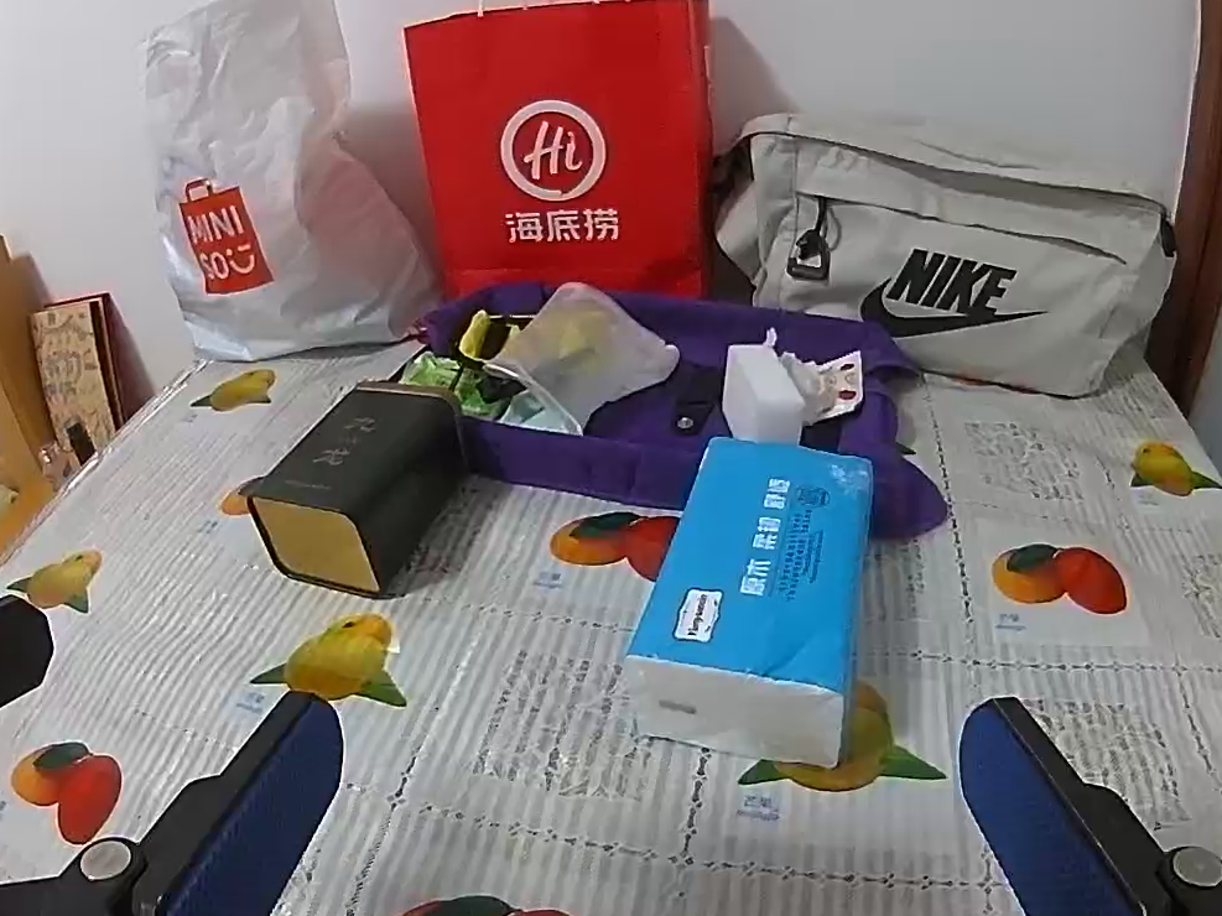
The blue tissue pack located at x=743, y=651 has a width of 3.3in.
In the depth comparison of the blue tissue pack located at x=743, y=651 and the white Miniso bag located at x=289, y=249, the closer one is the blue tissue pack.
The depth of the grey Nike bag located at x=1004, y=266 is 20.0in.
